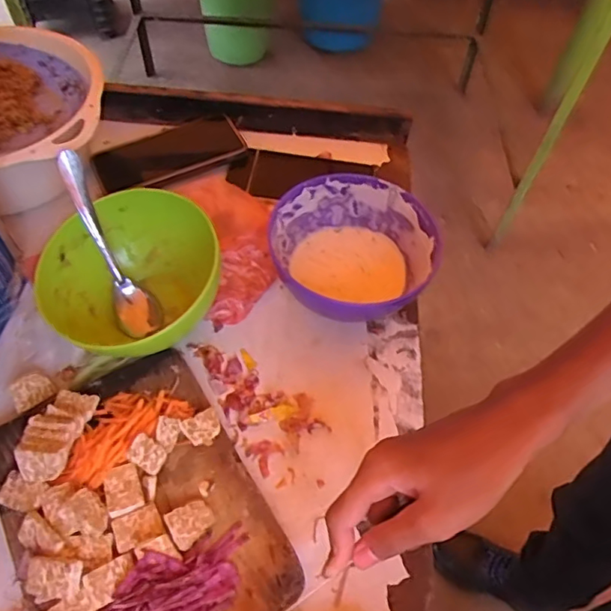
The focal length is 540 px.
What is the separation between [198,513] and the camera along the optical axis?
0.389 m

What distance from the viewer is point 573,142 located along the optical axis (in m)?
1.806

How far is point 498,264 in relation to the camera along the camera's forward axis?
1.503m

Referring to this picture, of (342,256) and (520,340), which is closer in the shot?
(342,256)

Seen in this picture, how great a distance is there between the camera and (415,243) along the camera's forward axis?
511mm

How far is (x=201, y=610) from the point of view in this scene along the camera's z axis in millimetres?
358

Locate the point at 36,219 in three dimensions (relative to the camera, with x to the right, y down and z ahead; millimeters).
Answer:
(-293, -93, 587)

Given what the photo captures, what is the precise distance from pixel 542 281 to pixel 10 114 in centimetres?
131.7

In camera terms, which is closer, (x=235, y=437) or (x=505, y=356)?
(x=235, y=437)

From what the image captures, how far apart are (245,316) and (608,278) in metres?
1.298

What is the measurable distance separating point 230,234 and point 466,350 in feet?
3.132

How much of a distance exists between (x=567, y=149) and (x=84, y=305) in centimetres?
177.3

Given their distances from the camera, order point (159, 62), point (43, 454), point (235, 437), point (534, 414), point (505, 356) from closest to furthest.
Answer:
1. point (534, 414)
2. point (43, 454)
3. point (235, 437)
4. point (505, 356)
5. point (159, 62)

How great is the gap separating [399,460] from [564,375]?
0.109m

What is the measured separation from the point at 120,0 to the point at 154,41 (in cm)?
61.8

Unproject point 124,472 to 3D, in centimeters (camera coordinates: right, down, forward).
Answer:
(-13.4, 12.3, 39.9)

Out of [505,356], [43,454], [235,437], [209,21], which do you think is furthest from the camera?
[209,21]

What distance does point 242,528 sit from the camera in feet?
1.289

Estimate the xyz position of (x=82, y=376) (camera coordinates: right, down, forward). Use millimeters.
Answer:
(-192, 61, 464)

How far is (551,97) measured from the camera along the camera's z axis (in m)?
1.629

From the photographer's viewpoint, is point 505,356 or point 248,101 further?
point 505,356

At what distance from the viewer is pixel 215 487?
40.3 cm

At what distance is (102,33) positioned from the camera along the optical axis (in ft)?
6.744
